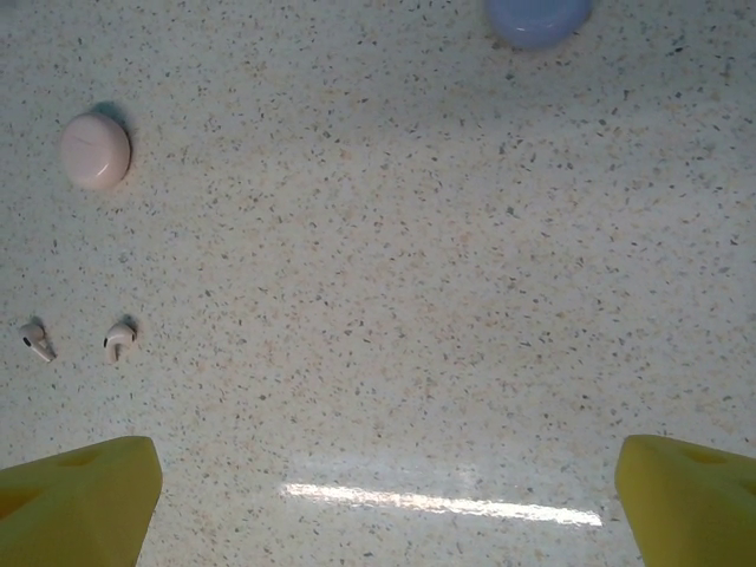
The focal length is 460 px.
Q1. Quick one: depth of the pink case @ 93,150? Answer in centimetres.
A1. 29.2 cm

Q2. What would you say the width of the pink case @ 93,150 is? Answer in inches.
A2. 1.9 in

